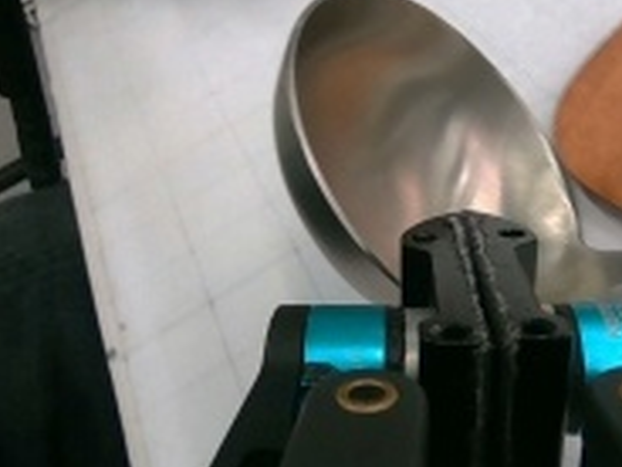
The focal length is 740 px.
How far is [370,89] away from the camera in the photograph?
0.480 ft

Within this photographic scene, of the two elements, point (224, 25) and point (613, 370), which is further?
point (224, 25)

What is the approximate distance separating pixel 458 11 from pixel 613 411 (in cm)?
17.0

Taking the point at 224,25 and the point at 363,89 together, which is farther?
the point at 224,25

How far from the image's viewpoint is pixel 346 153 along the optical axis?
13.6 cm

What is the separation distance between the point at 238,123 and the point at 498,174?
99 mm

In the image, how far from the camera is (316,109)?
5.39 inches

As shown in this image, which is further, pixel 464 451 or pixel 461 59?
pixel 461 59

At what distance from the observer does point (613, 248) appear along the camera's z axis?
135mm

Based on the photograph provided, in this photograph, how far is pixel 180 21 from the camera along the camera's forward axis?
27.6cm

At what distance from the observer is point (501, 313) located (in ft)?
0.26

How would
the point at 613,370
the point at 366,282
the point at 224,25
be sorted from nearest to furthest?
the point at 613,370 < the point at 366,282 < the point at 224,25

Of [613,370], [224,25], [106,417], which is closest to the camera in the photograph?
[613,370]

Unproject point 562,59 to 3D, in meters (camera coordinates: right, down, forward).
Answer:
(0.064, -0.044, 0.181)

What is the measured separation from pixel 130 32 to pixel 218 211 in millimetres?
121

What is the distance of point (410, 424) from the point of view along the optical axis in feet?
0.20

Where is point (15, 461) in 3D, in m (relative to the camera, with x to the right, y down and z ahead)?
(-0.113, 0.088, 0.292)

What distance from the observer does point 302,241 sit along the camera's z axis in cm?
17.8

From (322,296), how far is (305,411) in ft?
0.32

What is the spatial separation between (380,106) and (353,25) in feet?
0.06

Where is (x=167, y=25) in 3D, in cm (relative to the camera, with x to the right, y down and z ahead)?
(-5.2, -7.6, 27.7)

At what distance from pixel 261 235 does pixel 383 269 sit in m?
0.07

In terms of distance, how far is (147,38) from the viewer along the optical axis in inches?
10.92
